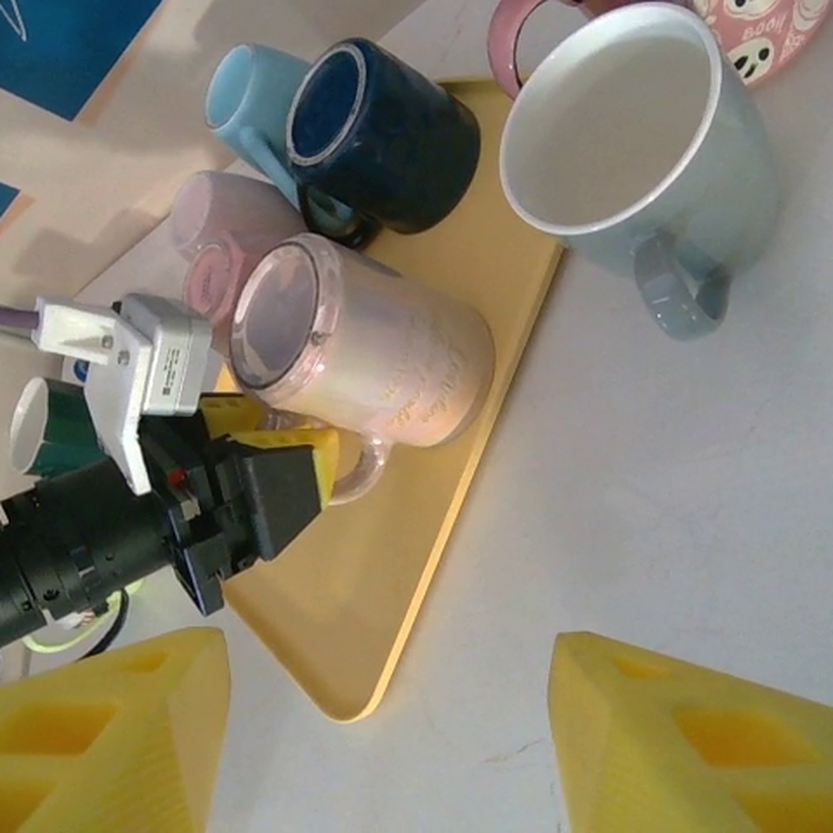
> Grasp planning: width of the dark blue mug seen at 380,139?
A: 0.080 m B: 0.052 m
A: 0.080 m
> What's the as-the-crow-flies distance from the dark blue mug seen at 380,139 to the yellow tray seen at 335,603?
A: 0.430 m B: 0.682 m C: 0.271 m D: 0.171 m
C: 0.271 m
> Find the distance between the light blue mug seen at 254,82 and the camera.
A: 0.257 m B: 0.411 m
B: 0.411 m
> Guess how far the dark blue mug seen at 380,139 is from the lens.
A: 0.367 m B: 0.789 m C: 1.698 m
A: 0.367 m
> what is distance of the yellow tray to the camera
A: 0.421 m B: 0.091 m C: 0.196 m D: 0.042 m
A: 0.421 m
